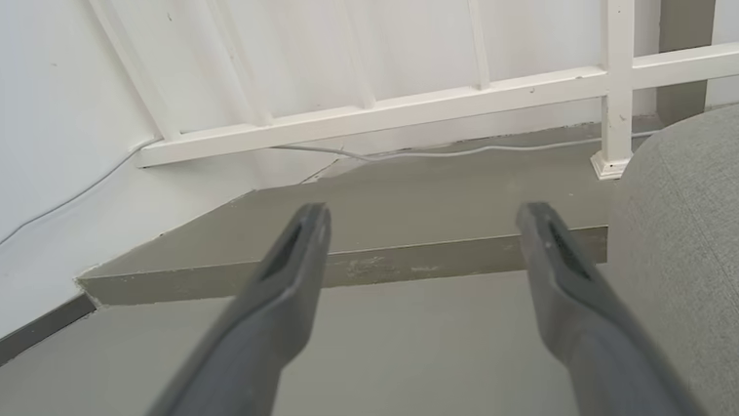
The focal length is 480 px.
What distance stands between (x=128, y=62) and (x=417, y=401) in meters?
0.685

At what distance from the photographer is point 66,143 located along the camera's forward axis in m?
0.824

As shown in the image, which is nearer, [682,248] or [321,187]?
[682,248]

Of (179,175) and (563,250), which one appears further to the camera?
(179,175)

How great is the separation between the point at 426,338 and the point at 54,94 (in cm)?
70.0

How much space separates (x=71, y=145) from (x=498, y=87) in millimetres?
711

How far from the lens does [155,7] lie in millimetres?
817

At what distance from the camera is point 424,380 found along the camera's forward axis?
0.621 meters

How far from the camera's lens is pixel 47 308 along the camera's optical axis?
35.90 inches

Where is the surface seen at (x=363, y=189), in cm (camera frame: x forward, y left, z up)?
(90.8, 0.9, 3.4)

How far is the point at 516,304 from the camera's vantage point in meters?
0.675

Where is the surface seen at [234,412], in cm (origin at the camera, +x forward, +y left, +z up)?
(6.8, 1.8, -2.8)

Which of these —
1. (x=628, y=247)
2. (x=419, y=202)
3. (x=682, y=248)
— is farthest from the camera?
(x=419, y=202)

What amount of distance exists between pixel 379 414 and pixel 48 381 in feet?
1.912

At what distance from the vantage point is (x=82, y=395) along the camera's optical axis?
77.6 centimetres

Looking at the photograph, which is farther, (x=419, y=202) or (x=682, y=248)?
(x=419, y=202)

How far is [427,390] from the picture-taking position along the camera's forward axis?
0.610 m

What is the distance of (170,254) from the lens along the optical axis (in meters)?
0.909

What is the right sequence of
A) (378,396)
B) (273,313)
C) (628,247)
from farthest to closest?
(378,396), (628,247), (273,313)

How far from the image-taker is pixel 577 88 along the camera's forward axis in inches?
26.34

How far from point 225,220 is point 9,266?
357 mm

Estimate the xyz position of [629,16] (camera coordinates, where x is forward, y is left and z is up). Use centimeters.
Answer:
(60.2, -35.2, 25.9)

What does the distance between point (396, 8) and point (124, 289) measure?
72.8 centimetres
